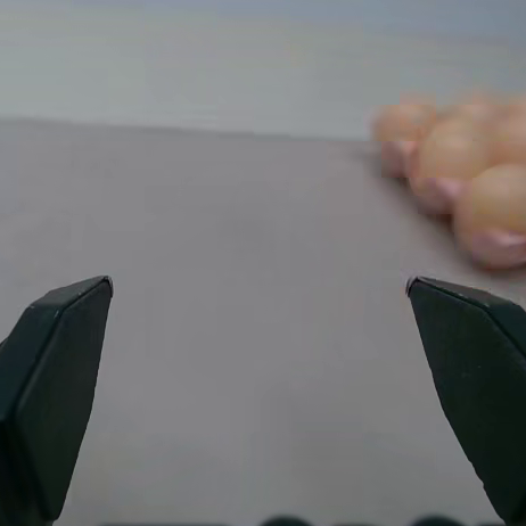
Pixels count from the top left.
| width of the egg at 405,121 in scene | 0.036 m |
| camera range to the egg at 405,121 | 0.275 m |
